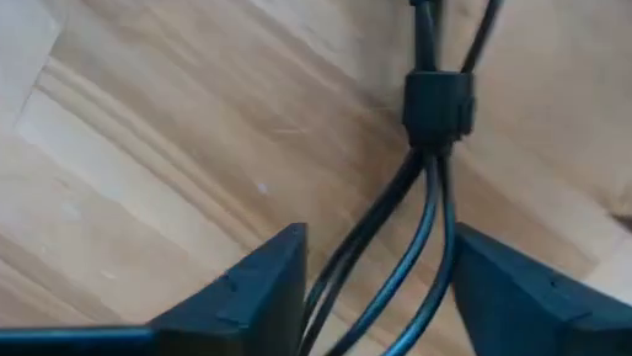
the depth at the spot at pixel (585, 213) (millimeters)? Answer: 119 mm or so.
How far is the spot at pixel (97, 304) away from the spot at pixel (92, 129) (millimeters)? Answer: 64 mm
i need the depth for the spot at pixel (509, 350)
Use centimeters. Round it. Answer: 7 cm.
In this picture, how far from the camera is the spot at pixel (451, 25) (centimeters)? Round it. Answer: Its depth is about 11 cm.
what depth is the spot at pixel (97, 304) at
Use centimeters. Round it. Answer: I'd say 15 cm.
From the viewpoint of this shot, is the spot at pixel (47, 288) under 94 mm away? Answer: no
